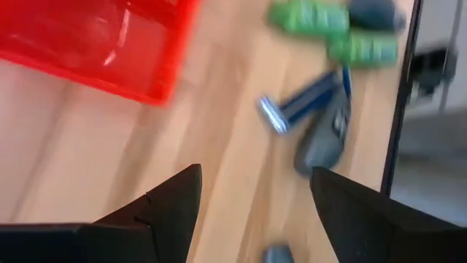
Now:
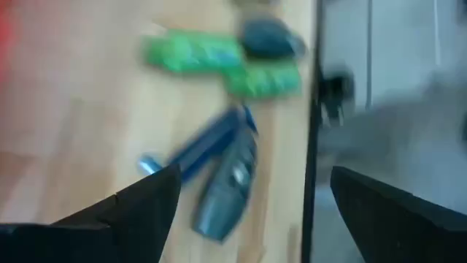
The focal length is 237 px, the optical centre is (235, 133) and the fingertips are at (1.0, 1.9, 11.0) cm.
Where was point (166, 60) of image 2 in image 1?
[286, 20]
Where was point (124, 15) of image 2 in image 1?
out of view
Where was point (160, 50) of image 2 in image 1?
[283, 10]
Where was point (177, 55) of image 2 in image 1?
[296, 15]
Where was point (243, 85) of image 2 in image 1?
[344, 50]
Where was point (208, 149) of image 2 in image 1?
[311, 101]
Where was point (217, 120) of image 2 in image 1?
[320, 77]
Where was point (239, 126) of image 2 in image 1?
[338, 86]
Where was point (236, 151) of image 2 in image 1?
[337, 105]
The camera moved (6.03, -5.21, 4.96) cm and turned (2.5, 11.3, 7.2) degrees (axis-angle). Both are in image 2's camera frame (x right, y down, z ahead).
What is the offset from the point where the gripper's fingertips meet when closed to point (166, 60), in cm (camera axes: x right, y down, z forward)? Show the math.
Match in image 1: (286, 20)
Lens distortion: small
Without the rotation = (286, 20) rotated by (-2.5, -11.3, -7.2) degrees = (225, 32)
Disparity in x = 225 - 166 = 59 px
Pixels from centre = 225 - 235 = -10 px
Depth = (focal length * move right - pixels from centre * move ahead) / disparity = (237 * 6.03 - (-10) * 4.96) / 59 = (1429.11 - (-49.6)) / 59 = 1478.71 / 59 = 25.1 cm
Right of the camera = (x - centre x) * depth / focal length = (166 - 235) * 25.1 / 237 = -7.3 cm
Down from the camera = (y - centre y) * depth / focal length = (60 - 133) * 25.1 / 237 = -7.7 cm
From the fingertips = (right, down, depth) - fingertips = (-7.3, -7.7, 25.1) - (1.0, 1.9, 11.0) = (-8.3, -9.6, 14.1) cm
Between the fingers? no
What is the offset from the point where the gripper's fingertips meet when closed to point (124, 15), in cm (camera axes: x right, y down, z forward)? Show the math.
Match in image 1: out of view, so can't triangulate
Depth by eye ≈ 24.9 cm
Right of the camera ≈ -11.8 cm
Down from the camera ≈ -12.5 cm
From the fingertips = (right, down, depth) - fingertips = (-11.8, -12.5, 24.9) - (1.0, 1.9, 11.0) = (-12.8, -14.4, 13.9) cm
Between the fingers? no
